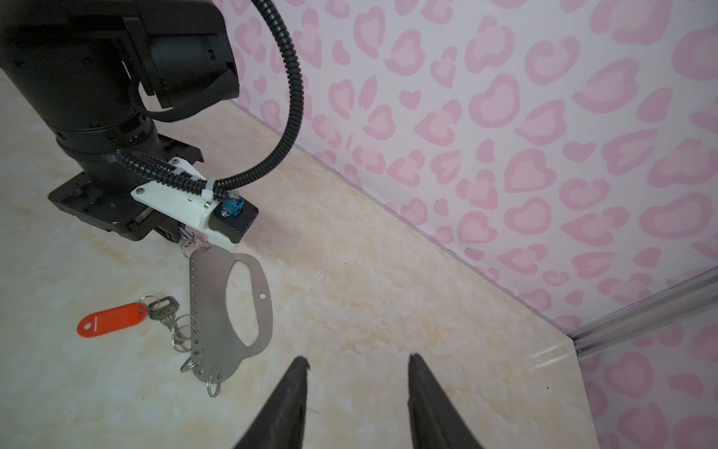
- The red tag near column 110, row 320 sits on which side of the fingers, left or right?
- left
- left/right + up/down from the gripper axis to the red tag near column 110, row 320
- 234 millimetres left and 97 millimetres down
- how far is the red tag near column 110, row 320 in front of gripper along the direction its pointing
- approximately 118 millimetres
